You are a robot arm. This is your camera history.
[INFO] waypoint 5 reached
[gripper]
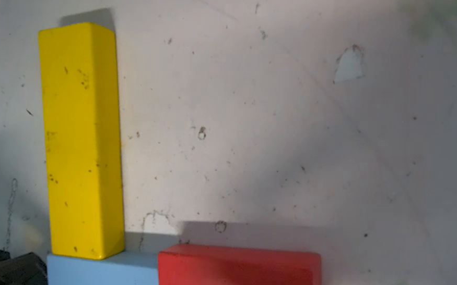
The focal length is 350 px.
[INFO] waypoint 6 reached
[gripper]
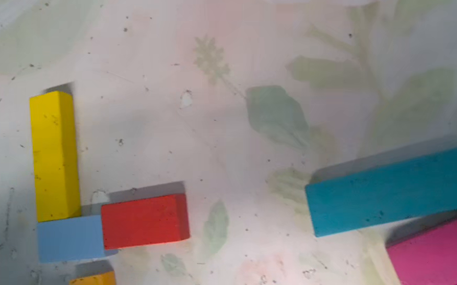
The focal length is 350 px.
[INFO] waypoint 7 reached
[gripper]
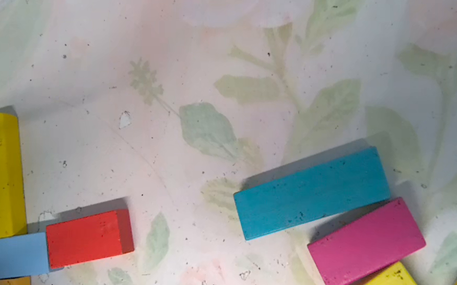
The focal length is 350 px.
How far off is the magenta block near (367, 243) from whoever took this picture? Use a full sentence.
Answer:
The camera depth at the magenta block near (367, 243) is 19.3cm.
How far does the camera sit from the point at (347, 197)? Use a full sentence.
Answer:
Along the camera's viewing axis, the point at (347, 197) is 20.0cm out.
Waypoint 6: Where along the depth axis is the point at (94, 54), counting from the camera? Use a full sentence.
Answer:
The z-distance from the camera to the point at (94, 54) is 28.5cm.
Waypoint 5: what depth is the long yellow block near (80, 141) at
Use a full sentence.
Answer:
From the lens, the long yellow block near (80, 141) is about 14.7cm away.
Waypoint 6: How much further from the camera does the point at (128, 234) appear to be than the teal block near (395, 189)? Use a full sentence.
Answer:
With the teal block near (395, 189) set to zero depth, the point at (128, 234) sits at 5.5cm.
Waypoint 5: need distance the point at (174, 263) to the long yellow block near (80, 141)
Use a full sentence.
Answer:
The actual distance between the point at (174, 263) and the long yellow block near (80, 141) is close to 6.1cm.
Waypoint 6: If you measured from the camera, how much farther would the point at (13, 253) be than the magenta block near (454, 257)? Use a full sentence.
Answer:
How much farther the point at (13, 253) is than the magenta block near (454, 257) from the camera: 12.5cm.
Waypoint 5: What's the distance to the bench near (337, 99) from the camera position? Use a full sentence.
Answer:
Relative to the camera, the bench near (337, 99) sits at a depth of 12.0cm.
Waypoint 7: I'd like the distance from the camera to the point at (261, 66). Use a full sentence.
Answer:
Relative to the camera, the point at (261, 66) sits at a depth of 24.0cm.
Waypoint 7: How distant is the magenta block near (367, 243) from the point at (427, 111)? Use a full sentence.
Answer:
The distance separating the point at (427, 111) and the magenta block near (367, 243) is roughly 8.2cm.
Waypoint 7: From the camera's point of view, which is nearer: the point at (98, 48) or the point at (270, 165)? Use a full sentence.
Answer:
Of the two, the point at (98, 48) and the point at (270, 165), the one nearest the camera is the point at (270, 165).
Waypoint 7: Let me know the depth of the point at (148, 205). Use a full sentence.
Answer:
The photo places the point at (148, 205) at a depth of 25.3cm.
